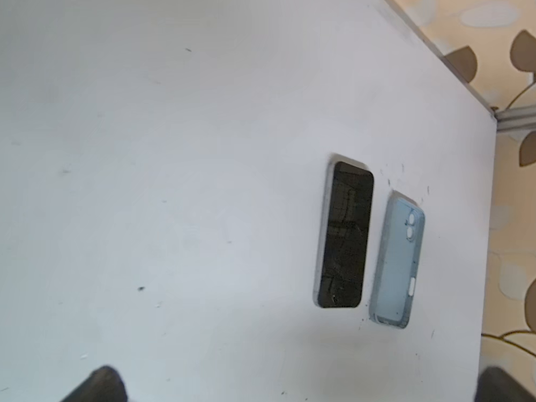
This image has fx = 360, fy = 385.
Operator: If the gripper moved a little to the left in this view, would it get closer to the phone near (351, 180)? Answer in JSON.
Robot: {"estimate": "no"}
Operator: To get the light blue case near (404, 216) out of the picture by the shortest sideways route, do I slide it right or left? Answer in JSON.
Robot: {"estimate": "right"}
